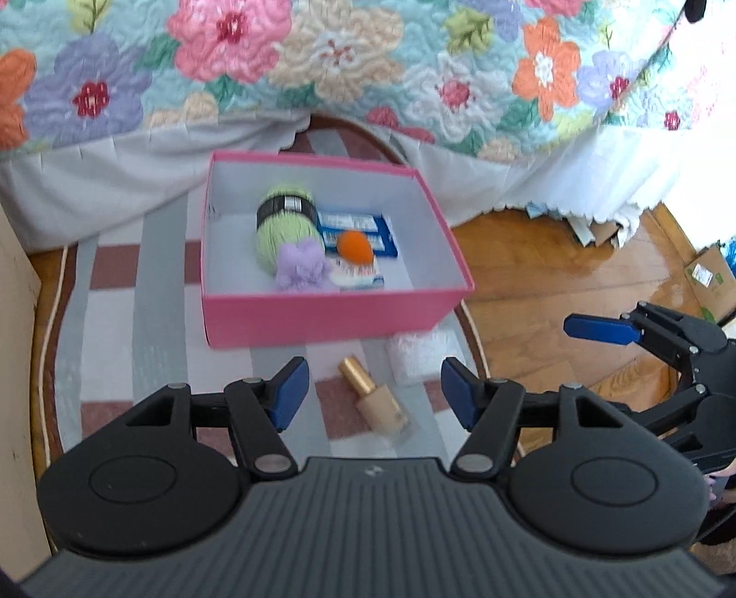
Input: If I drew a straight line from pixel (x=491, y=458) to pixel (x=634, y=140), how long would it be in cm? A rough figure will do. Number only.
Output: 73
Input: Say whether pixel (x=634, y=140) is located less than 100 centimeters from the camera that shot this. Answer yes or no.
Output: yes
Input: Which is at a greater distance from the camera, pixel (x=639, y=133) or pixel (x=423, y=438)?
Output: pixel (x=639, y=133)
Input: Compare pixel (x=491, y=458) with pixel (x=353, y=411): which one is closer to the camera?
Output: pixel (x=491, y=458)
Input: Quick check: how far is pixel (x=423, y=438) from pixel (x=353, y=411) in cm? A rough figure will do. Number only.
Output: 9
